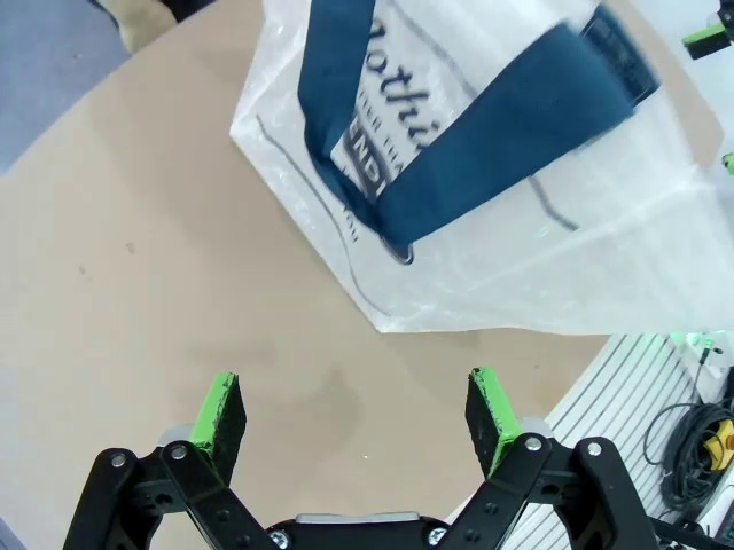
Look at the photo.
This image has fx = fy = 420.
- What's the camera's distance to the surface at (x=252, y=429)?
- 14.1 in
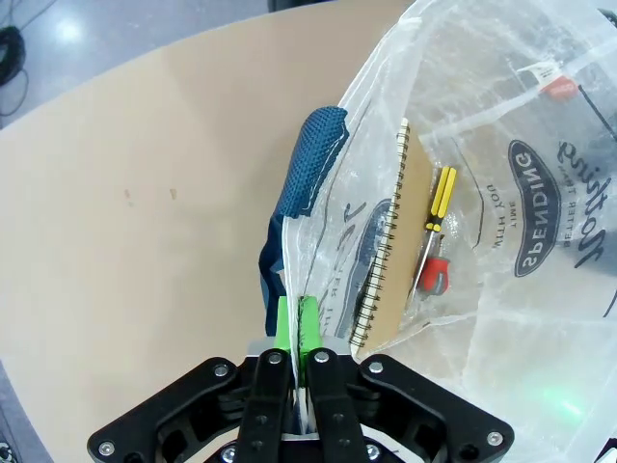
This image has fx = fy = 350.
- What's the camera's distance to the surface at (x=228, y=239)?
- 15.2 in
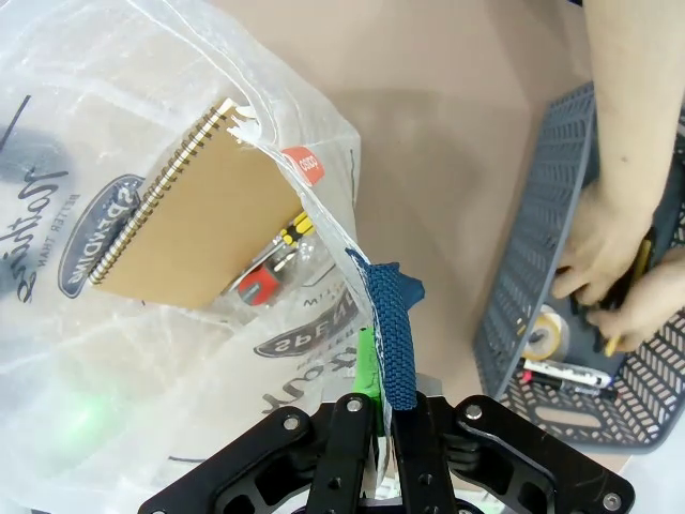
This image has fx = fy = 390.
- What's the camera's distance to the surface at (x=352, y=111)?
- 13.7 in
